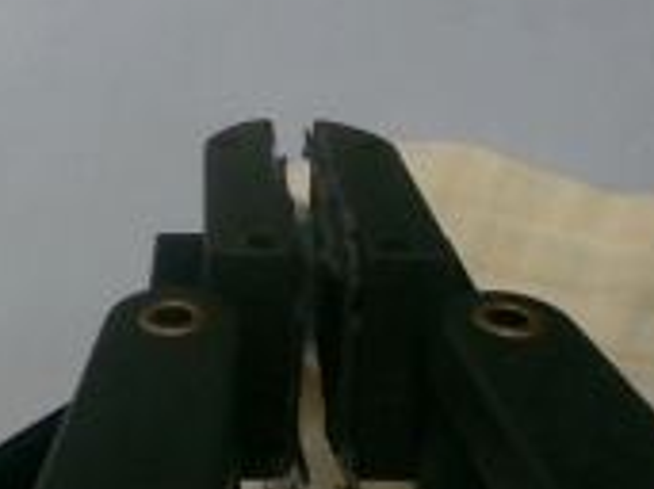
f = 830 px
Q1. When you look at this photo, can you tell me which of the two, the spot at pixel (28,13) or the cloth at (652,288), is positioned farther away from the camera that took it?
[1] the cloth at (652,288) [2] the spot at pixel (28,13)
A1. 2

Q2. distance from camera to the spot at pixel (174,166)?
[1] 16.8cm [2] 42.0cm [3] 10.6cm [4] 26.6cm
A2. 1

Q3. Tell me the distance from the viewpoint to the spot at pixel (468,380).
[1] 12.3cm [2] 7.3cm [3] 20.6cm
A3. 2

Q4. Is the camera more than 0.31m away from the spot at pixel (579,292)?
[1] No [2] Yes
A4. 1

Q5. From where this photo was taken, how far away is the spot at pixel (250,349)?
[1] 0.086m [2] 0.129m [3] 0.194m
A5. 1

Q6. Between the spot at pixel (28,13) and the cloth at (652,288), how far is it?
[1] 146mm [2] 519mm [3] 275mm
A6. 1

